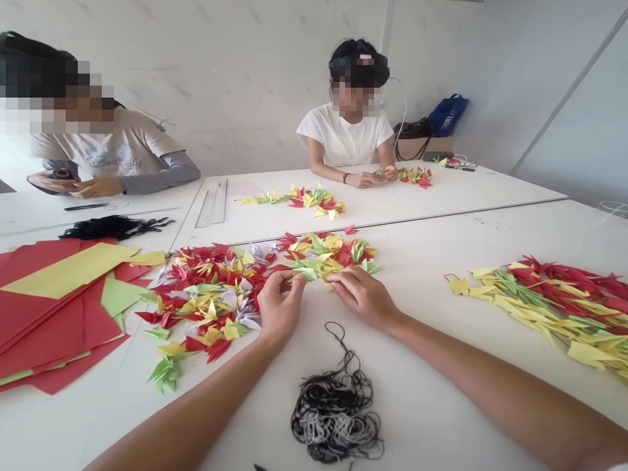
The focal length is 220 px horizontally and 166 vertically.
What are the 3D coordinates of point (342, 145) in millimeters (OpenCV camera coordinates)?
(130, -534, 991)

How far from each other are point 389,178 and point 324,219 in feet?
1.26

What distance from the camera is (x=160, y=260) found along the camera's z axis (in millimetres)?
529

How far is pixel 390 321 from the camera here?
1.024 ft

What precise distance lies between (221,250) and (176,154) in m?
0.66

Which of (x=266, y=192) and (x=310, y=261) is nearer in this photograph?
(x=310, y=261)

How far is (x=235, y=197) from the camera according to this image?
779 millimetres

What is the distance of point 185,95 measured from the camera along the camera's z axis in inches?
62.89

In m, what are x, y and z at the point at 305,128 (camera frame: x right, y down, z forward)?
(-0.030, -0.584, 0.924)

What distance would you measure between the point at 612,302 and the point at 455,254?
263 mm

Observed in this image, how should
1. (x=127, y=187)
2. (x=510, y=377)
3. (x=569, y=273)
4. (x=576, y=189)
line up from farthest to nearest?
1. (x=576, y=189)
2. (x=127, y=187)
3. (x=569, y=273)
4. (x=510, y=377)

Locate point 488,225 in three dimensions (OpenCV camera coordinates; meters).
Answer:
(0.498, -0.039, 0.592)

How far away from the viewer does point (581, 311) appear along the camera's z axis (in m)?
0.33

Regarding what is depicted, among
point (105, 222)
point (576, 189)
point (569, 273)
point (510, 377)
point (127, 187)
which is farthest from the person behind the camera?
point (576, 189)

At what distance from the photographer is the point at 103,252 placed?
54.6 centimetres

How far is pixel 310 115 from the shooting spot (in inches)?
35.92

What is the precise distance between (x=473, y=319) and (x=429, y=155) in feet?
3.54

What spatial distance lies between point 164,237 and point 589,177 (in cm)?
164.9

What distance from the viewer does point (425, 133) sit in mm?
1792

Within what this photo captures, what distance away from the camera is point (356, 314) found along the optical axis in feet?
1.08

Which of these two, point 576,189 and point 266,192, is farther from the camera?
point 576,189

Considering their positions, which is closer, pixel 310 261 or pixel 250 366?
pixel 250 366

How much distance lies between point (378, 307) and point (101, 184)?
0.93m
